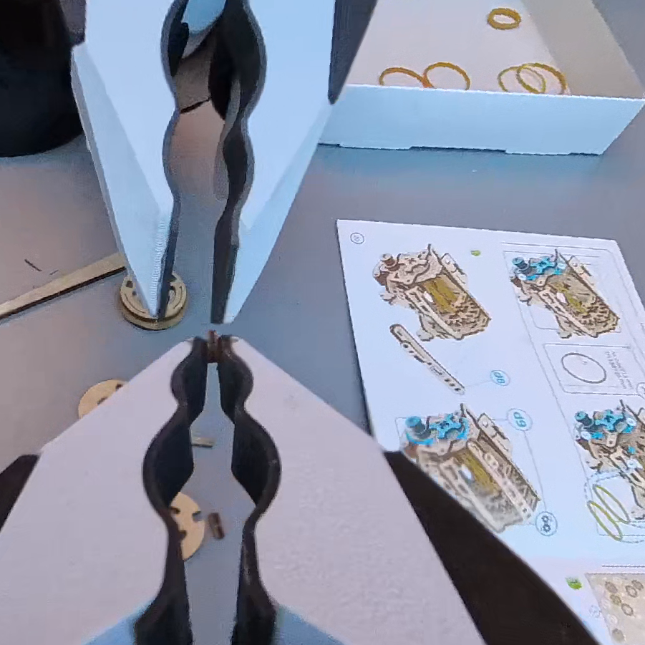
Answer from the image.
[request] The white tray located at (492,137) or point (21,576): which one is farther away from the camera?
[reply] the white tray located at (492,137)
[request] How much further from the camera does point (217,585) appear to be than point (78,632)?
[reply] 11.7 cm
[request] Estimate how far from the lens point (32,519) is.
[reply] 7.4 cm
